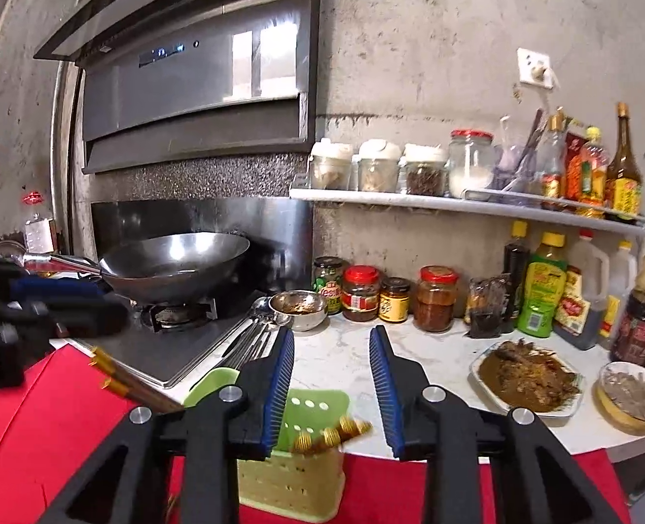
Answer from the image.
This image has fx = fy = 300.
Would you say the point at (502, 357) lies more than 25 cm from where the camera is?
Yes
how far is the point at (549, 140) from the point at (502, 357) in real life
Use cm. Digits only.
43.0
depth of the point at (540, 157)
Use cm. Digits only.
45.5
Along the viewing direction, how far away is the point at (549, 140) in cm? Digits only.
44.1
